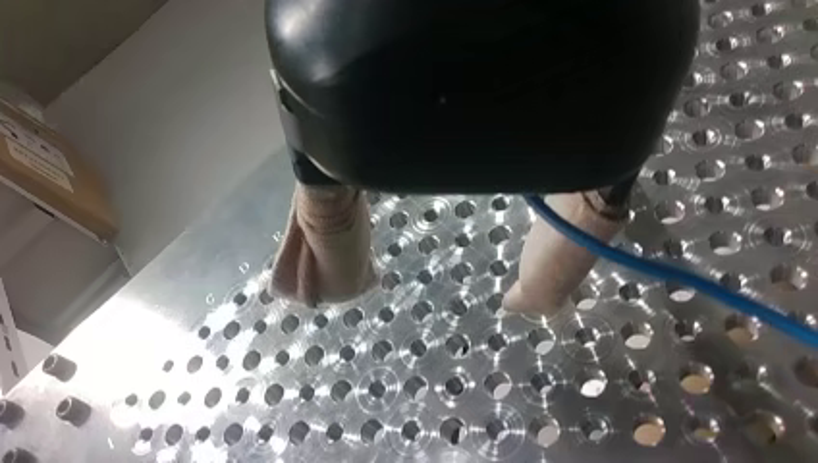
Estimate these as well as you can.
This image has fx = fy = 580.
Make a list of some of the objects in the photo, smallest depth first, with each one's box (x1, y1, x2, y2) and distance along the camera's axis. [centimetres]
1. dark metal bolt: [56, 397, 91, 426]; 25.0 cm
2. dark metal bolt: [0, 399, 25, 428]; 26.4 cm
3. dark metal bolt: [42, 353, 77, 382]; 26.8 cm
4. cardboard box: [0, 100, 118, 241]; 135.3 cm

